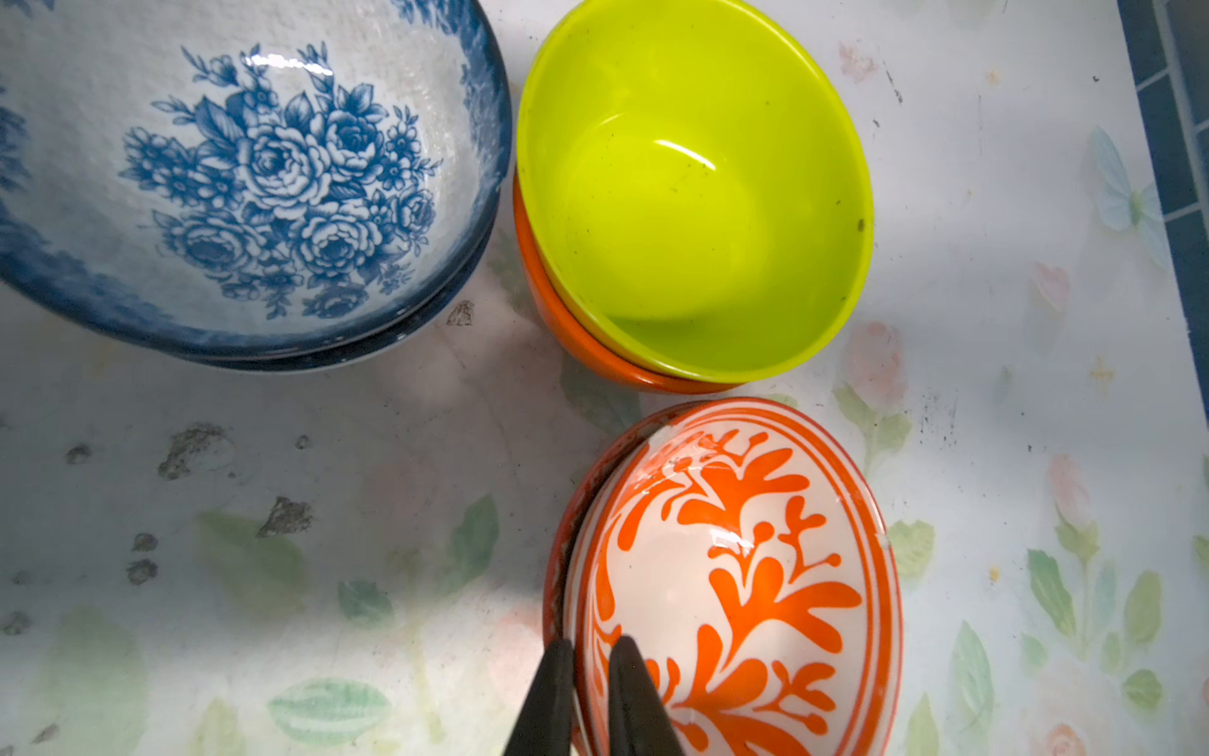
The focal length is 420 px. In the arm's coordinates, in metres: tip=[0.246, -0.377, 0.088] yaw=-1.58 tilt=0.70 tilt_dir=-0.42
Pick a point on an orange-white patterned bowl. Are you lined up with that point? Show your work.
Orange-white patterned bowl: at (740, 576)
Spot straight below the gripper: (587, 637)
Gap right in the picture ≈ 0.069 m
Gap up in the picture ≈ 0.002 m
Picture right, in the arm's axes = (cos(yaw), sin(yaw)) = (cos(-1.58), sin(-1.58)) = (-0.009, -1.000)
Picture up, in the arm's axes = (-sin(yaw), cos(yaw)) = (1.000, -0.009)
Move = gap right * picture right + gap up * picture up = 0.069 * (-0.009, -1.000) + 0.002 * (1.000, -0.009) = (0.001, -0.069) m
Goal = tip + move = (0.246, -0.377) + (0.001, -0.069) = (0.247, -0.446) m
Length of the move = sqrt(0.001^2 + (-0.069)^2) = 0.069 m
Lined up (within 0.02 m)? 0.069 >= 0.02, so no
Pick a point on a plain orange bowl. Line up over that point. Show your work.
Plain orange bowl: at (569, 327)
Spot straight below the gripper: (587, 637)
Gap right in the picture ≈ -0.001 m
Gap up in the picture ≈ 0.075 m
Picture right, in the arm's axes = (cos(yaw), sin(yaw)) = (cos(-1.58), sin(-1.58)) = (-0.009, -1.000)
Picture up, in the arm's axes = (-sin(yaw), cos(yaw)) = (1.000, -0.009)
Move = gap right * picture right + gap up * picture up = -0.001 * (-0.009, -1.000) + 0.075 * (1.000, -0.009) = (0.075, 0.000) m
Goal = tip + move = (0.246, -0.377) + (0.075, 0.000) = (0.321, -0.377) m
Length of the move = sqrt(0.075^2 + 0.000^2) = 0.075 m
Lined up to begin with (within 0.02 m)? 0.075 >= 0.02, so no
